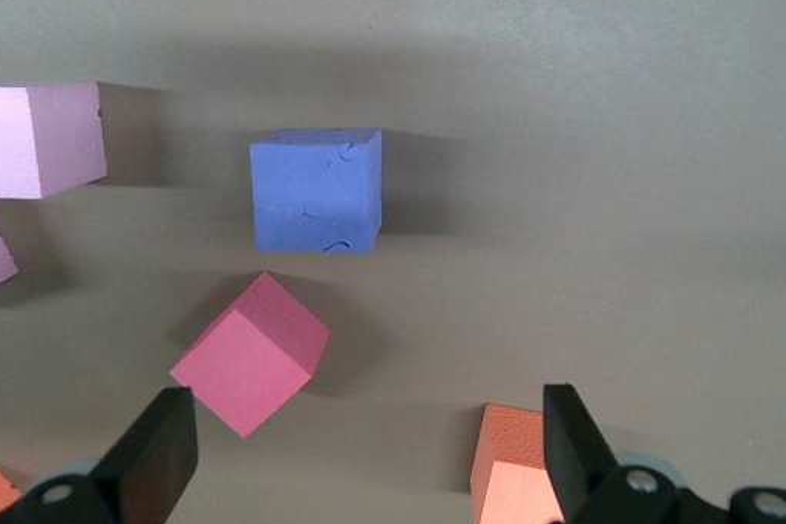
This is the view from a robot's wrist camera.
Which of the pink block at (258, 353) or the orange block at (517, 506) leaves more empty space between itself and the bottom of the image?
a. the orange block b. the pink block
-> b. the pink block
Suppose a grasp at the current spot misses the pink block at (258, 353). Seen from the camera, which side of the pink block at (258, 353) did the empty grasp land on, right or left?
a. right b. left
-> a. right
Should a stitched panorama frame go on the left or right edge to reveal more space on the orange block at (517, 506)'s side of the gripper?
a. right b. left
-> a. right
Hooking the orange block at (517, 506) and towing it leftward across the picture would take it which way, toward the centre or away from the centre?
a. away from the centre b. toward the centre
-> b. toward the centre
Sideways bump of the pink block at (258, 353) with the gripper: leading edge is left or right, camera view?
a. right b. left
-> b. left
